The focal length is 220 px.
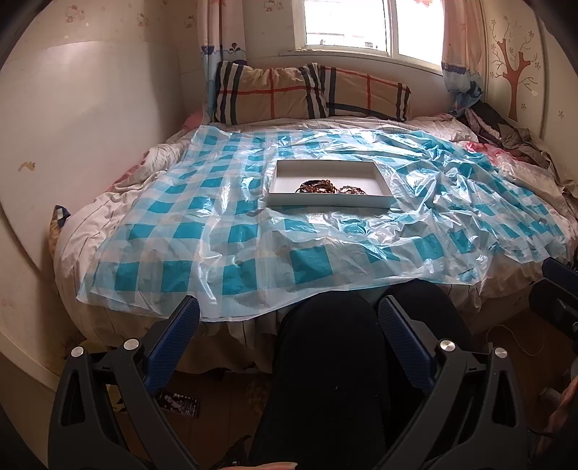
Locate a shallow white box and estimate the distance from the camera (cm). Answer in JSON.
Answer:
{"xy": [364, 175], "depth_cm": 60.6}

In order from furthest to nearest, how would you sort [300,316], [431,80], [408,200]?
[431,80], [408,200], [300,316]

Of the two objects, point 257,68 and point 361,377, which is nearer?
point 361,377

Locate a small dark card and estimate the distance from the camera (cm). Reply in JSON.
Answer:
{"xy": [178, 401], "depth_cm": 49.2}

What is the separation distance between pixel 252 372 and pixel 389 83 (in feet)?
5.278

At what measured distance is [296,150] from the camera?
0.803 meters

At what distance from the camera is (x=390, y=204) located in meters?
0.485

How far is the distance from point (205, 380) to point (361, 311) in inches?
23.54

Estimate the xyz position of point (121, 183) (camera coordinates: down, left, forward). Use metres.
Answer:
(-0.168, 0.538, 0.562)

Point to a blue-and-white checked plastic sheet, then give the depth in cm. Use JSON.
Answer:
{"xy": [231, 231], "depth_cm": 43.0}

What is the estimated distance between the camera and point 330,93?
1.076m

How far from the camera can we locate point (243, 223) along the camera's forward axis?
45.0cm

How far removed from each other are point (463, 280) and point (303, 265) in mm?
292

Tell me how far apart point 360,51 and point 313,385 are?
67.81 inches

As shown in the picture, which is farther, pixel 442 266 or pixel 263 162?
pixel 263 162

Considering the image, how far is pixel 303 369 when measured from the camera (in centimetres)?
19.6

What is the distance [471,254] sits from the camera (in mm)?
335

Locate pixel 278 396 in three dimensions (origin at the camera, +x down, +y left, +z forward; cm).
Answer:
(15.7, 0.9, 17.8)

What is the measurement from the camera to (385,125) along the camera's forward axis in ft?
3.182

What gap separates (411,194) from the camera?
0.502 metres
